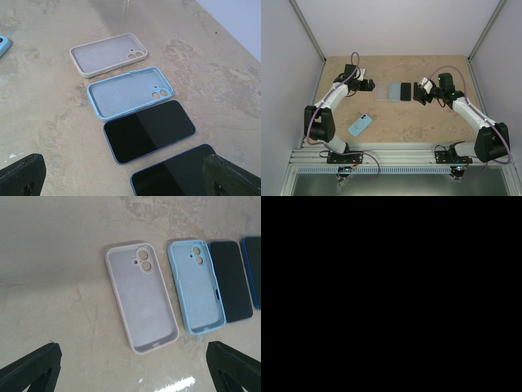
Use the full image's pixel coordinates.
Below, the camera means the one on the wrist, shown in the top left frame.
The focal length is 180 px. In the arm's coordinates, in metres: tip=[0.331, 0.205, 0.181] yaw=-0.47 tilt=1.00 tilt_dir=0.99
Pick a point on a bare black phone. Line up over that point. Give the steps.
Bare black phone: pixel (148, 130)
Spot straight below the gripper: (103, 189)
Offset right in the image ~ 0.067 m
Offset up in the image ~ 0.087 m
Image right, in the arm's axes = (cos(yaw), sin(yaw)) = (cos(-0.47), sin(-0.47)) = (0.892, -0.453)
Image up, in the arm's axes = (-sin(yaw), cos(yaw)) = (0.453, 0.892)
Move = offset right * image right + offset up * image up = 0.067 * (0.892, -0.453) + 0.087 * (0.453, 0.892) = (0.099, 0.047) m
Goal = tip + move = (0.331, 0.205) + (0.099, 0.047) = (0.430, 0.252) m
Length of the move = sqrt(0.099**2 + 0.047**2) = 0.110 m
Lined up already (within 0.02 m)? 0.110 >= 0.02, so no
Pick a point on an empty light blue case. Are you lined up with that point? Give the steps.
Empty light blue case: pixel (129, 92)
Spot straight below the gripper: (103, 189)
Offset right in the image ~ 0.037 m
Offset up in the image ~ 0.161 m
Image right, in the arm's axes = (cos(yaw), sin(yaw)) = (cos(-0.47), sin(-0.47)) = (0.892, -0.453)
Image up, in the arm's axes = (-sin(yaw), cos(yaw)) = (0.453, 0.892)
Move = offset right * image right + offset up * image up = 0.037 * (0.892, -0.453) + 0.161 * (0.453, 0.892) = (0.106, 0.127) m
Goal = tip + move = (0.331, 0.205) + (0.106, 0.127) = (0.437, 0.332) m
Length of the move = sqrt(0.106**2 + 0.127**2) = 0.165 m
Lined up (within 0.02 m)? 0.165 >= 0.02, so no
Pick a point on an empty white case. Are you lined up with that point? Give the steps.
Empty white case: pixel (107, 54)
Spot straight below the gripper: (103, 189)
Offset right in the image ~ -0.009 m (measured parallel to the ground, though from here the point appears right of the landing spot)
Offset up in the image ~ 0.252 m
Image right, in the arm's axes = (cos(yaw), sin(yaw)) = (cos(-0.47), sin(-0.47)) = (0.892, -0.453)
Image up, in the arm's axes = (-sin(yaw), cos(yaw)) = (0.453, 0.892)
Move = offset right * image right + offset up * image up = -0.009 * (0.892, -0.453) + 0.252 * (0.453, 0.892) = (0.106, 0.229) m
Goal = tip + move = (0.331, 0.205) + (0.106, 0.229) = (0.437, 0.434) m
Length of the move = sqrt(0.106**2 + 0.229**2) = 0.252 m
Lined up (within 0.02 m)? 0.252 >= 0.02, so no
